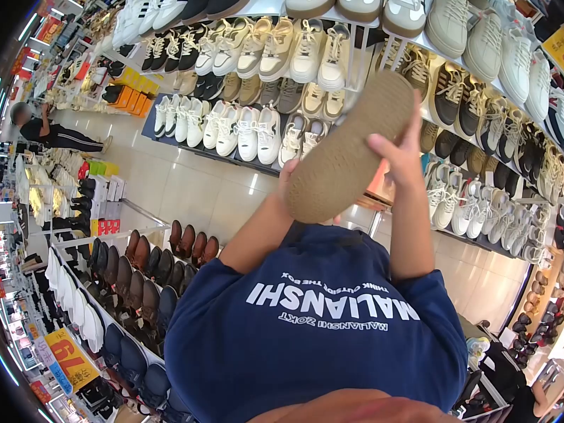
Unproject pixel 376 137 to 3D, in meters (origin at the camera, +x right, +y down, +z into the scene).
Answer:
(0.126, -0.100, 0.262)

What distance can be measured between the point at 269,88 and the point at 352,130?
878 millimetres

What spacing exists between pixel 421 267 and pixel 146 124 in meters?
1.655

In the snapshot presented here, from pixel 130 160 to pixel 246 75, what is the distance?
260.6 centimetres

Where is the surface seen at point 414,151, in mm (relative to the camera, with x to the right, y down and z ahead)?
(198, -91, 274)

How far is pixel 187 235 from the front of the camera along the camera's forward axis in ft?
5.280

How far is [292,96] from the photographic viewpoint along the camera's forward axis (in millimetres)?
940

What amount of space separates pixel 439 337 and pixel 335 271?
0.194 meters

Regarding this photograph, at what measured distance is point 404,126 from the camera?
0.866ft

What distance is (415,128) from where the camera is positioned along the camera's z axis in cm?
26.8

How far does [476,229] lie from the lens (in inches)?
30.04

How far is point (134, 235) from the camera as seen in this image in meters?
1.181

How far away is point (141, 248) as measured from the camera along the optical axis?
117.4 centimetres

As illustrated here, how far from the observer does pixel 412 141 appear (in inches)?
10.64

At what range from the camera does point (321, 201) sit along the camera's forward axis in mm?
320

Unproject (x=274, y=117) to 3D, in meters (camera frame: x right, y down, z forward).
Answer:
(-0.040, -0.438, 0.951)
